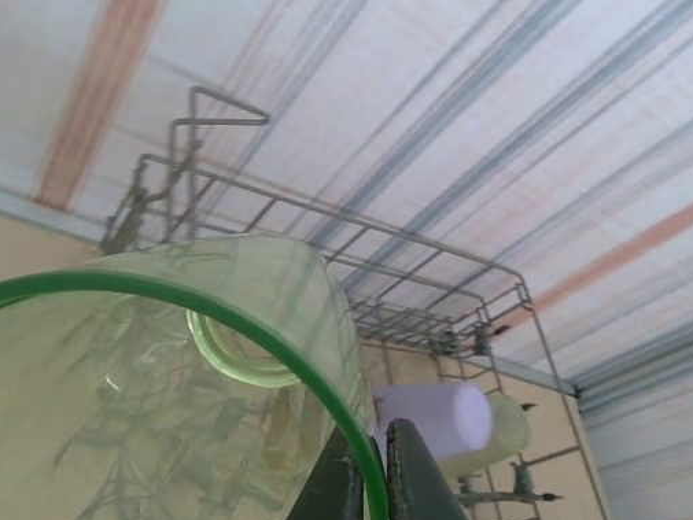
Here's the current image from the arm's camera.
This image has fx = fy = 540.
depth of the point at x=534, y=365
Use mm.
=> about 919 millimeters
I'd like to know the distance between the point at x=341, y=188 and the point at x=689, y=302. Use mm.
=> about 580 millimeters
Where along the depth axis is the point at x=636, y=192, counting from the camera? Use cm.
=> about 58.8 centimeters
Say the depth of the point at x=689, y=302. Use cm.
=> about 77.9 centimeters
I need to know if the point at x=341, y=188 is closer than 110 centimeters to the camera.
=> yep
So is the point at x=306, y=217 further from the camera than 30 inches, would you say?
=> nope
